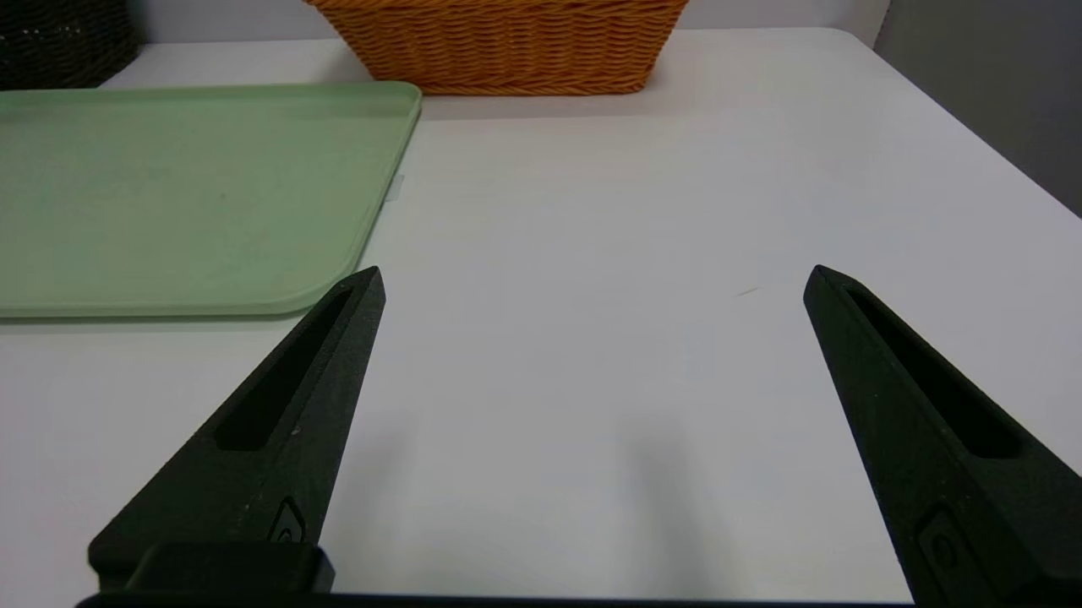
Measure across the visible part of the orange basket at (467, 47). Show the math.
Real span ~ 23.7 cm
Edge pixels: (351, 47), (661, 47)
Span in pixels = 661 - 351 = 310 px
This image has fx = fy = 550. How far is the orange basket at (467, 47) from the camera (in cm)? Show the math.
Depth = focal length * real span / span in pixels = 550 * 23.7 / 310 = 42.0 cm
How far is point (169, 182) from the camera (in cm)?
35.9
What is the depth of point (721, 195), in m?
0.333
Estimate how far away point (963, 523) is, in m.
0.069
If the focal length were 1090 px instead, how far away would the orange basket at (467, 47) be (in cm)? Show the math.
Depth = focal length * real span / span in pixels = 1090 * 23.7 / 310 = 83.3 cm
